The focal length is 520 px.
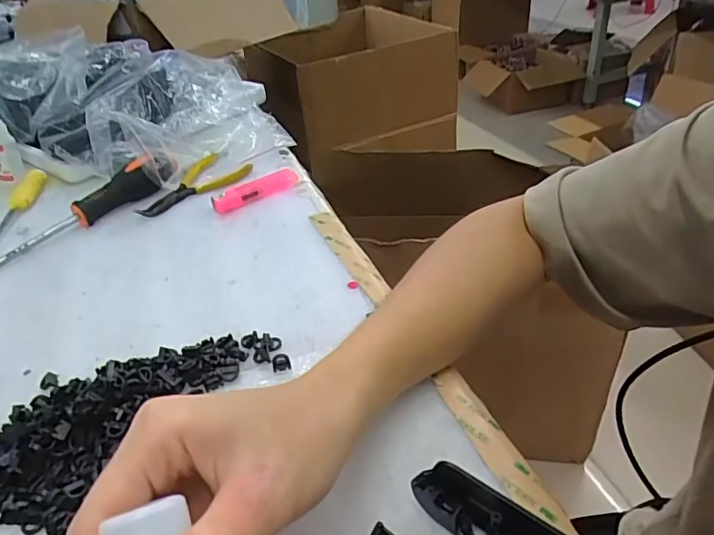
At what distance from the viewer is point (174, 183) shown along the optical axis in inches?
18.93

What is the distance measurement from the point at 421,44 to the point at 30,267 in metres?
1.013

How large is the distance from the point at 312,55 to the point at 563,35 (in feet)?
4.386

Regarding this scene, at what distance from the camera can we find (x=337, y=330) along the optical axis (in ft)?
1.010

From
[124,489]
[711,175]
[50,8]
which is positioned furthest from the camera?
[50,8]

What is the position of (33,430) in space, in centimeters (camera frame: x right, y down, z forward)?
(-16.0, 8.0, 24.7)

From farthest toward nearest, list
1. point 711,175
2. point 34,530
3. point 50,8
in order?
point 50,8 > point 711,175 > point 34,530

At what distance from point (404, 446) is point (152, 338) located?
0.562ft

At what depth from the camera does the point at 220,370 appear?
0.926 feet

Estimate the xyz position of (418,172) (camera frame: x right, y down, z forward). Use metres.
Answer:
(0.127, -0.197, 1.082)

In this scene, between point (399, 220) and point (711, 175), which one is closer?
point (711, 175)

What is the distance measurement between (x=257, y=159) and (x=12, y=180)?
0.848 feet

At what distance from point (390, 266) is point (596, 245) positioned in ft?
1.682

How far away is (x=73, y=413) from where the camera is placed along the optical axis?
252 millimetres

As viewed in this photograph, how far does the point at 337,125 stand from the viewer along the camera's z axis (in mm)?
1343

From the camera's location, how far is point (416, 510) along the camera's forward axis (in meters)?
0.217

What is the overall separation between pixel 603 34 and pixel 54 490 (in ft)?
8.285

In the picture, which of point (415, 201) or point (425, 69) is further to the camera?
point (425, 69)

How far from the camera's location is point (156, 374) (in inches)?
10.92

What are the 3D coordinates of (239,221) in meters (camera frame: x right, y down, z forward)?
(-0.098, -0.038, 0.426)

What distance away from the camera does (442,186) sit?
1115mm

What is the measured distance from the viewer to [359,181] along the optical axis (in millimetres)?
1119
